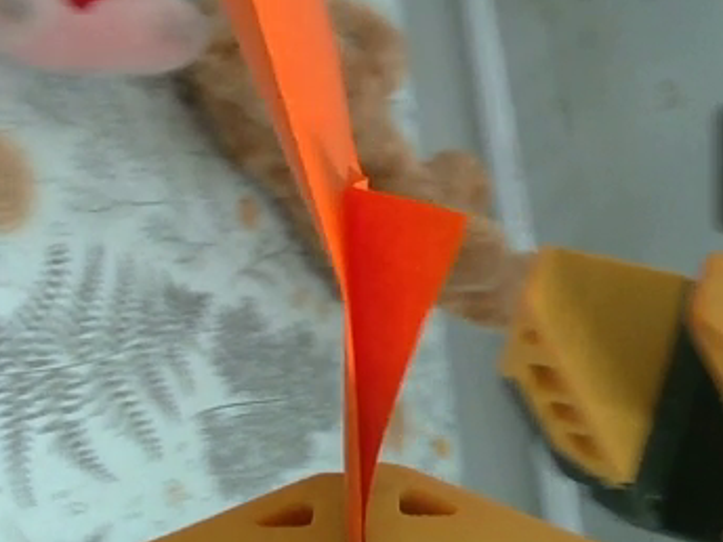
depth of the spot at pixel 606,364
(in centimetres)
20.5 centimetres
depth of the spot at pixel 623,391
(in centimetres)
20.9 centimetres
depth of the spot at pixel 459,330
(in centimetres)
74.9 centimetres
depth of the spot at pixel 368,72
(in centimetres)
41.9 centimetres
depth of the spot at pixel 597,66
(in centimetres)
75.1 centimetres
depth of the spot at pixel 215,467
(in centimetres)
40.5 centimetres
